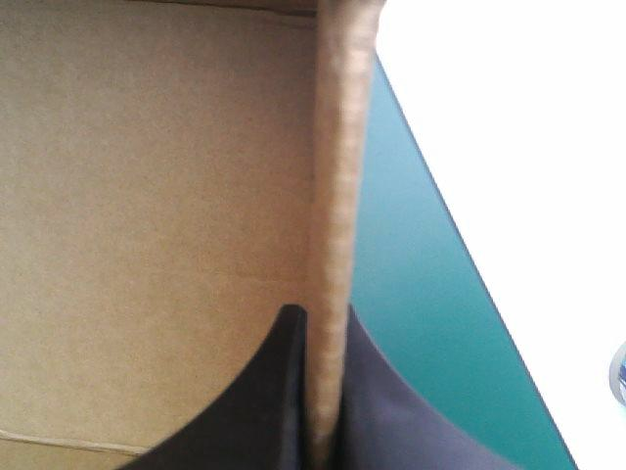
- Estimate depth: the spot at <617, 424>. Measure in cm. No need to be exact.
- 29 centimeters
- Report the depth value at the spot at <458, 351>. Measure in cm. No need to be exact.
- 26 centimeters
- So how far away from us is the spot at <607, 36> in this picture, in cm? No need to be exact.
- 27 centimeters
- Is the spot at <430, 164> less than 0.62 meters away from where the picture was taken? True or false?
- true
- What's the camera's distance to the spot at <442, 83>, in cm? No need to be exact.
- 26 centimeters
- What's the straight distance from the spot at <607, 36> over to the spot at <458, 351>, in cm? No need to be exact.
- 19 centimeters
